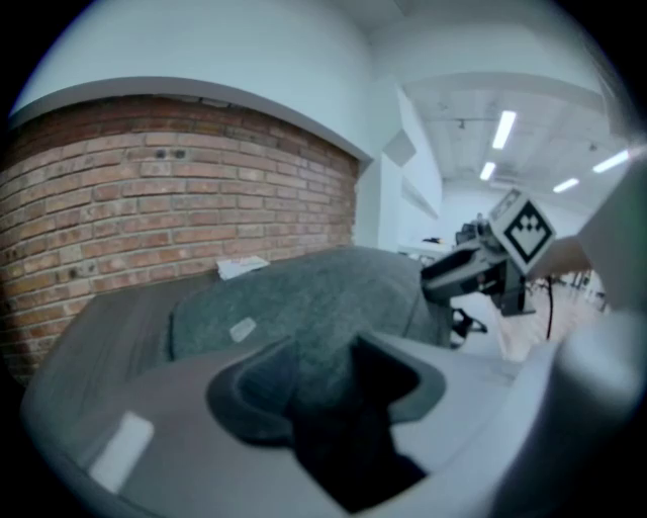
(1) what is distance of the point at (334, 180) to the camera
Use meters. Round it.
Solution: Somewhere near 0.87 meters.
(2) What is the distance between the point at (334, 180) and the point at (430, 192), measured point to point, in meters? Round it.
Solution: That's roughly 2.57 meters.
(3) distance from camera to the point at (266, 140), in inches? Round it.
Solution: Roughly 21 inches from the viewpoint.
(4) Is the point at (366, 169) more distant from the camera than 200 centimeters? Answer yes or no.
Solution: no
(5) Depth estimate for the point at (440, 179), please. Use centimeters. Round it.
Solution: Somewhere near 341 centimeters.
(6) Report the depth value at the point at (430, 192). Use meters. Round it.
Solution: The point at (430, 192) sits about 2.39 meters away.
